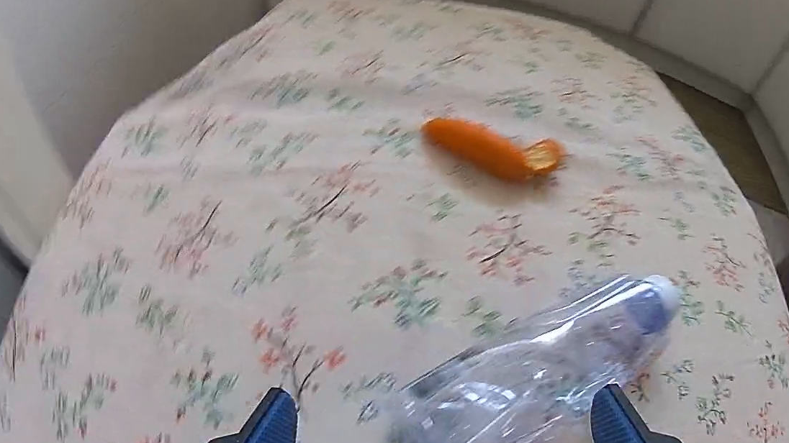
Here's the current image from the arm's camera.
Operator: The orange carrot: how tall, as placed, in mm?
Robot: 23mm
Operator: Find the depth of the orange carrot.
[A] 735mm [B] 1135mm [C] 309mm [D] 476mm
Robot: C
